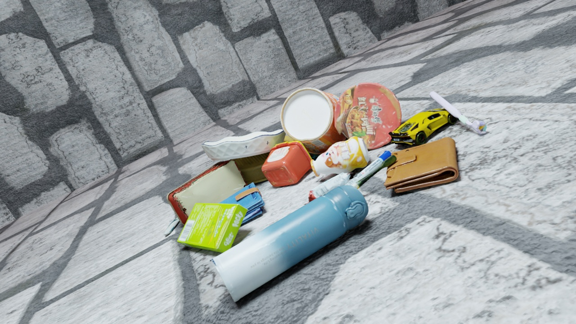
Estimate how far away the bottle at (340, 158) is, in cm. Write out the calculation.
Edge pixels: (311, 168), (367, 148)
Physical size across the view ≈ 11.3 cm
Size in the image = √((367 − 311)² + (168 − 148)²) = 59 px
Focal length ≈ 410 px
Distance = focal length × physical size / size in the image = 410 × 11.3 / 59 = 78.5 cm
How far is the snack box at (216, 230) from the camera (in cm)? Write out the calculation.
Edge pixels: (177, 241), (246, 209)
Physical size across the view ≈ 13.9 cm
Size in the image = √((246 − 177)² + (241 − 209)²) = 76 px
Distance = focal length × physical size / size in the image = 410 × 13.9 / 76 = 75.0 cm
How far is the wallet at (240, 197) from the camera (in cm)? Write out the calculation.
Edge pixels: (221, 203), (253, 182)
Physical size across the view ≈ 7.7 cm
Size in the image = √((253 − 221)² + (203 − 182)²) = 38 px
Distance = focal length × physical size / size in the image = 410 × 7.7 / 38 = 83.1 cm
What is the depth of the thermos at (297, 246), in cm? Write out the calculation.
Edge pixels: (223, 281), (364, 196)
Physical size across the view ≈ 22.2 cm
Size in the image = √((364 − 223)² + (281 − 196)²) = 165 px
Distance = focal length × physical size / size in the image = 410 × 22.2 / 165 = 55.2 cm
